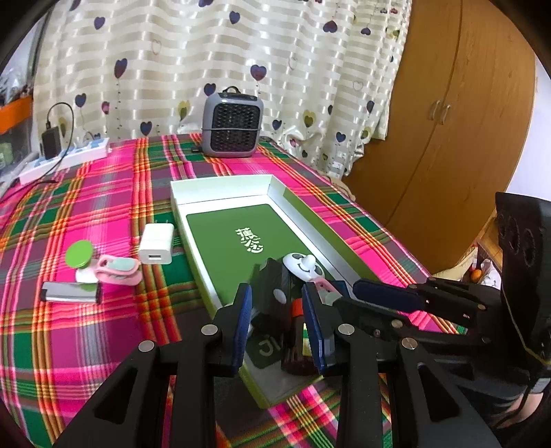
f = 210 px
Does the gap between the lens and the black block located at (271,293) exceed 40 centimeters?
No.
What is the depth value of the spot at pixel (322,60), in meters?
Somewhere near 0.590 meters.
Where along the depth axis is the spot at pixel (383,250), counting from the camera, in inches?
Depth: 11.1 inches.
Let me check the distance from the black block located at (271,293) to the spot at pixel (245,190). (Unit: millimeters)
178 millimeters or so.
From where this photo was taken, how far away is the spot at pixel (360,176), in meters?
1.010 meters.
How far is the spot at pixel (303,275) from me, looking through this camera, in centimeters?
Roughly 18.5 centimeters.
